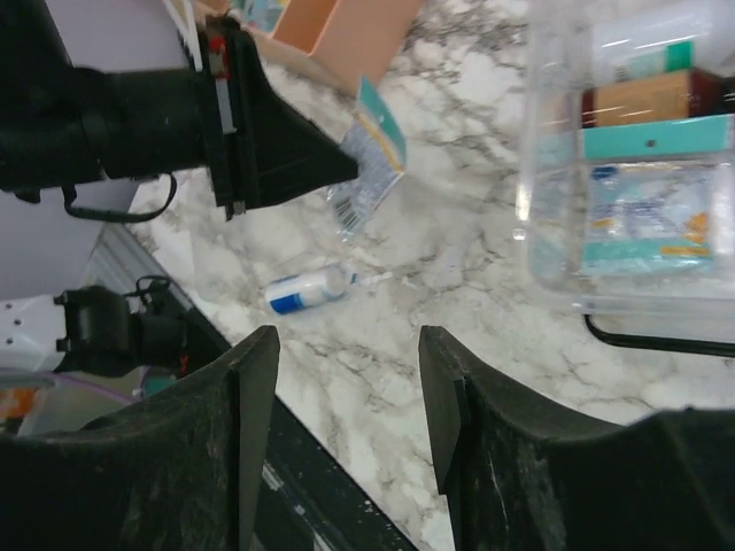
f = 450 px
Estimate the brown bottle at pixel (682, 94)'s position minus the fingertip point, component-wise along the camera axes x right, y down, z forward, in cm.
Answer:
(18.9, -12.5, 11.1)
